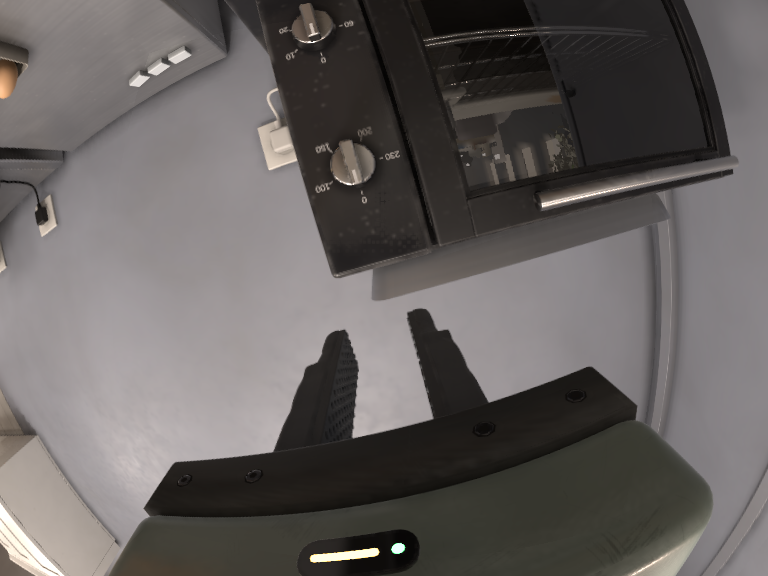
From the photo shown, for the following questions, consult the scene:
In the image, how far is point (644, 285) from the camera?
0.631m

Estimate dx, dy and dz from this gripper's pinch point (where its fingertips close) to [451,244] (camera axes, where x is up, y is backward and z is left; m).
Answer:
(0.061, -0.076, -0.052)

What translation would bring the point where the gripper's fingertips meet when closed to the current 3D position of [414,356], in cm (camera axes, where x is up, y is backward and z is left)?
(-10.4, -47.5, -6.0)

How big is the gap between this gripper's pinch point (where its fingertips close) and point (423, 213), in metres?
0.106

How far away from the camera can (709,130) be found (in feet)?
0.718

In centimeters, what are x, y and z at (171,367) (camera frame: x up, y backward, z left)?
(-17.8, -66.4, 47.6)

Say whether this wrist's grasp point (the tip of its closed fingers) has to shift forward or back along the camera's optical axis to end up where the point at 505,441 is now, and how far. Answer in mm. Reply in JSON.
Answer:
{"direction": "back", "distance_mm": 126}

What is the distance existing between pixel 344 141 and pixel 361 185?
3.4 centimetres

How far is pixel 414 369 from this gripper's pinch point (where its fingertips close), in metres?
0.504

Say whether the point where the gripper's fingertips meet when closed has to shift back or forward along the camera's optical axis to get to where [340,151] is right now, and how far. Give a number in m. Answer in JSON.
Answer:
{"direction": "forward", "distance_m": 0.032}

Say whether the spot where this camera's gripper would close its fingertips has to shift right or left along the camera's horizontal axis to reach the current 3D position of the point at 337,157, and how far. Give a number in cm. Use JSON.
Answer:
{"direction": "left", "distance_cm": 3.0}

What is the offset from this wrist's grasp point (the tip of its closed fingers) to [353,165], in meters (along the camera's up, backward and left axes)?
(0.105, -0.024, 0.018)

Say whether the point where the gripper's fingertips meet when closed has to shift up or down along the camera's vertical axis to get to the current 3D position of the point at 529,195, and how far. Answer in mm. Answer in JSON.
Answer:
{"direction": "up", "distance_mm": 96}

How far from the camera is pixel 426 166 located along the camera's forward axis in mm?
230

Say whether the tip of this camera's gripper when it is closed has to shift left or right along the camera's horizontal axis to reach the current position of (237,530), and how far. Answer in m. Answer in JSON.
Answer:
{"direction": "left", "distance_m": 0.026}

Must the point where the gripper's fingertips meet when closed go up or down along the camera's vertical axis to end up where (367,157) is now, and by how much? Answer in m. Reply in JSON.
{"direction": "up", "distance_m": 0.114}

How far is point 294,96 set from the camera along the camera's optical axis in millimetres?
218

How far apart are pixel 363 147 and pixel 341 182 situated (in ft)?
0.090

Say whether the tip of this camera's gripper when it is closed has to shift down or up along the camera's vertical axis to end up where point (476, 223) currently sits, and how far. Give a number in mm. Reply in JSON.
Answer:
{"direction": "up", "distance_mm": 74}

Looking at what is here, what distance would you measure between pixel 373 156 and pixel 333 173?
0.094ft
